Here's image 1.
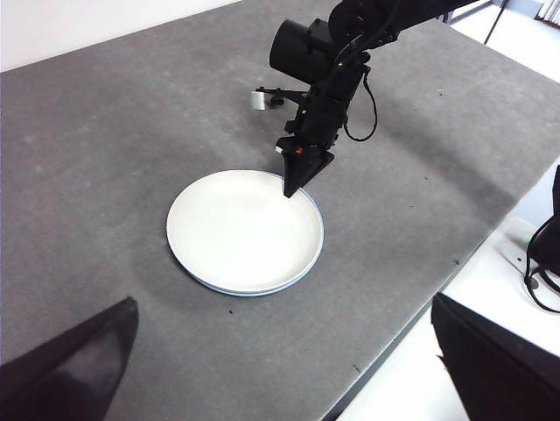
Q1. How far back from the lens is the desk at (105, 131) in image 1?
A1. About 0.649 meters.

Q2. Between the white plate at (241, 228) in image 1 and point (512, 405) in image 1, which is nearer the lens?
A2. Point (512, 405) in image 1.

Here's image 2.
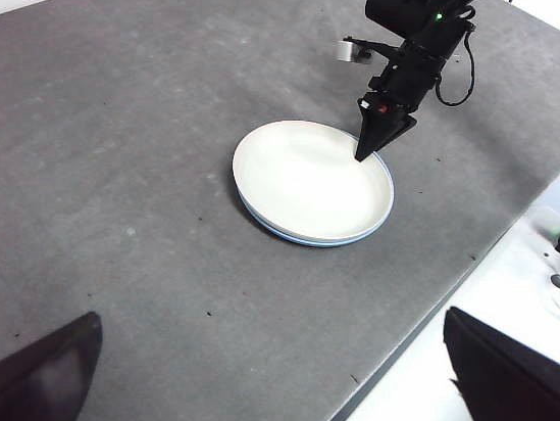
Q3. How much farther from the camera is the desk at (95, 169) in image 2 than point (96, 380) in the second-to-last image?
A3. 0.476 meters.

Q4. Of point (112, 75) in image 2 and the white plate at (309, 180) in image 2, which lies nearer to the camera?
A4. The white plate at (309, 180) in image 2.

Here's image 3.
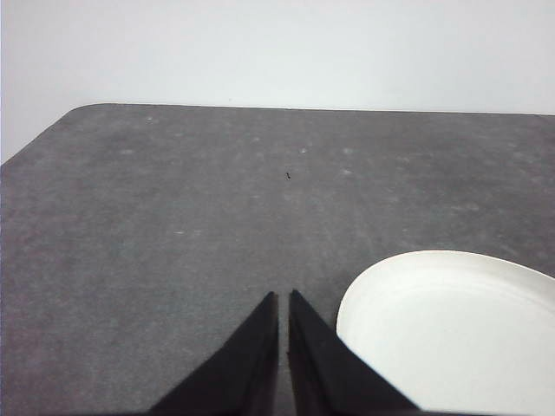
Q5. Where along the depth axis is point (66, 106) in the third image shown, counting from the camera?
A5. About 0.685 meters.

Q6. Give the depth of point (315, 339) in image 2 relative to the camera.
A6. About 0.475 meters.

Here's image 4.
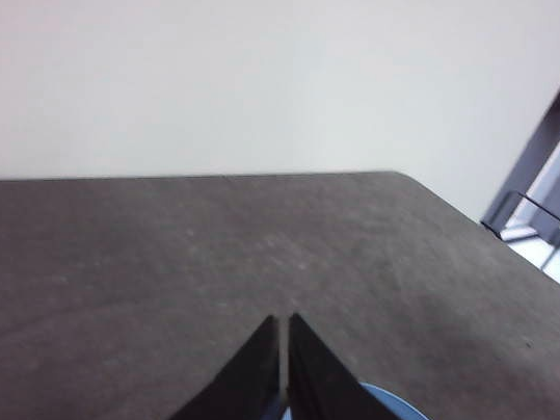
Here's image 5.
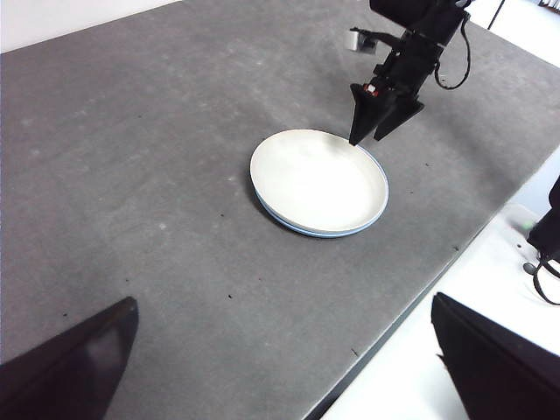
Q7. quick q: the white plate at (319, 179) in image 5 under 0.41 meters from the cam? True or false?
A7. False.

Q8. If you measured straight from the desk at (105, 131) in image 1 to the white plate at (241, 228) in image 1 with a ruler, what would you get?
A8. About 0.293 meters.

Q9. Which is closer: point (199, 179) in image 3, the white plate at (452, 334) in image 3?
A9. The white plate at (452, 334) in image 3.

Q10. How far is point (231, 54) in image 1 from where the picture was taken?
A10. About 0.834 meters.

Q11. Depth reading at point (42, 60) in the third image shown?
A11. About 0.643 meters.

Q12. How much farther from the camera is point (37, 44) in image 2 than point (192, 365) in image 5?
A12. 0.283 meters.

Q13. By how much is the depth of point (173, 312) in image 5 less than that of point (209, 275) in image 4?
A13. 0.180 meters.

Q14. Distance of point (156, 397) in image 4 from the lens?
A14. About 0.460 meters.

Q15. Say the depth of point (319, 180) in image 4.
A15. About 1.024 meters.

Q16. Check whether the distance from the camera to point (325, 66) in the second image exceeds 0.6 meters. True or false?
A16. True.

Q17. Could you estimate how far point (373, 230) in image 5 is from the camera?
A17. About 0.565 meters.

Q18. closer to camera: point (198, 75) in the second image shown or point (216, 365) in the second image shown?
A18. Point (216, 365) in the second image shown.

